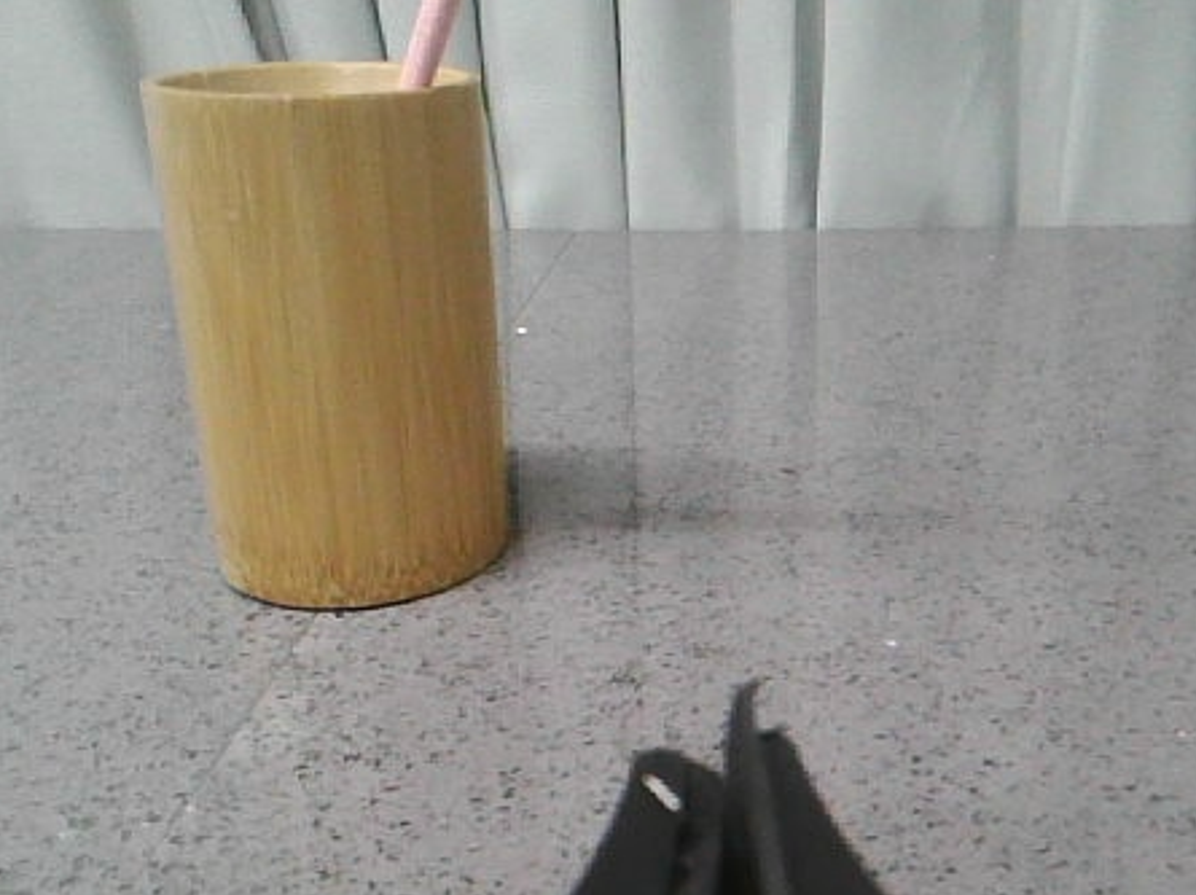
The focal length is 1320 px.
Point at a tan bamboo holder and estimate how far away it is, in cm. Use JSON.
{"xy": [321, 189], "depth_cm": 30.5}
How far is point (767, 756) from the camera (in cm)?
10.9
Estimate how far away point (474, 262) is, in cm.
33.8
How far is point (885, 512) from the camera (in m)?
0.397
